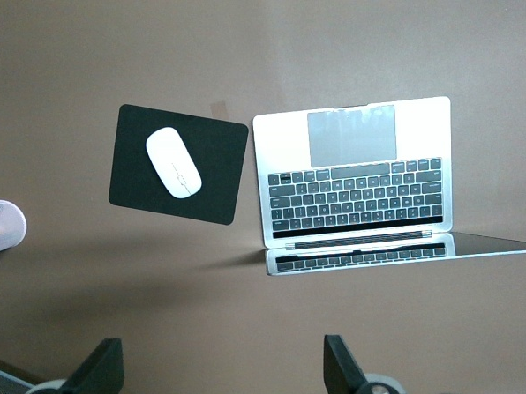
To close the horizontal gap between the laptop and the gripper by moving only the laptop, should it be shifted left or right? Return JSON.
Answer:
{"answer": "left"}
Of the two sideways gaps around the laptop, is the gap to the left border the larger one? Return JSON.
Answer:
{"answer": "yes"}
If the hand sits mid-frame, which side of it, right or left, has more room to spare because of the keyboard at (379, 194)? Return JSON.
Answer:
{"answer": "left"}
For the quickest grab of the keyboard at (379, 194), should the gripper parked at the right or left edge of the picture be used? Return JSON.
Answer:
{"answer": "right"}
